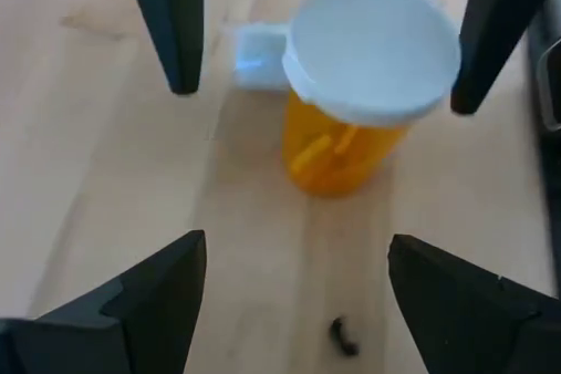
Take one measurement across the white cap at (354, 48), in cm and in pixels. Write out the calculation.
Actual span ~ 4.2 cm
Opposite edges: (289, 34), (457, 71)
Span in the image = sqrt((457 - 289)**2 + (71 - 34)**2) = 172 px
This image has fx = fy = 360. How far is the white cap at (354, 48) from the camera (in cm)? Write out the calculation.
Depth = focal length * actual span / span in the image = 360 * 4.2 / 172 = 8.8 cm
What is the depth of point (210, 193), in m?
0.14
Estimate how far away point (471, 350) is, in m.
0.07
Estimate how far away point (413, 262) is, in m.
0.09
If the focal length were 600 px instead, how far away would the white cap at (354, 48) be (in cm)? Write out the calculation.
Depth = focal length * actual span / span in the image = 600 * 4.2 / 172 = 14.7 cm
